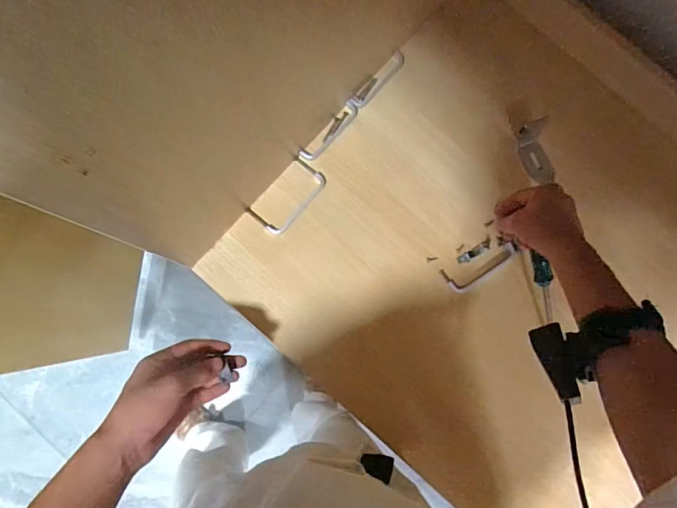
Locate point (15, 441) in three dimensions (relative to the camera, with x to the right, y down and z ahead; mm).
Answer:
(-898, 520, 1230)

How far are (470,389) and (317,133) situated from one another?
389mm

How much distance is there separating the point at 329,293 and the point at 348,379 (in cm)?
11.2

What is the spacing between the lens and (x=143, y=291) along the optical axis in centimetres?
124.5

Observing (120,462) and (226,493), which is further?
(226,493)

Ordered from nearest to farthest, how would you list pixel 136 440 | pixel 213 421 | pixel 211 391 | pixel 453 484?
pixel 136 440, pixel 211 391, pixel 453 484, pixel 213 421

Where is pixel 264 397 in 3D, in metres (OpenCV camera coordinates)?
(-0.205, 0.398, 1.228)

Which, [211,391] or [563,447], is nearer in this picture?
[211,391]

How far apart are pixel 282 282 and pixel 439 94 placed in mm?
342

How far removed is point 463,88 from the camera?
0.624 m

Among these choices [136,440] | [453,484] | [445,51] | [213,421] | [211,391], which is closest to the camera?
[136,440]

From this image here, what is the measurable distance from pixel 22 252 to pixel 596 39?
0.944 metres

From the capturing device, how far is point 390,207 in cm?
59.6

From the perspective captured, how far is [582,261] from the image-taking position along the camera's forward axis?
44.2 cm

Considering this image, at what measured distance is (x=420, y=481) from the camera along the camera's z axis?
53.9 centimetres

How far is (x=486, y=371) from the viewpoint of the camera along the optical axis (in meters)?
0.566

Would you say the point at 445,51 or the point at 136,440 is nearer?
the point at 136,440

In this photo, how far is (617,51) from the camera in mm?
614

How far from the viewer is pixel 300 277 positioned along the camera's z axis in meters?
0.573

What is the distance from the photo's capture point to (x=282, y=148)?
582mm

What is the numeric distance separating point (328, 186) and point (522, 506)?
47.0 centimetres

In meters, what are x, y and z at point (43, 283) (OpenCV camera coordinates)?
(-0.544, 0.054, 0.817)

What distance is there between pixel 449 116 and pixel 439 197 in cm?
11.7
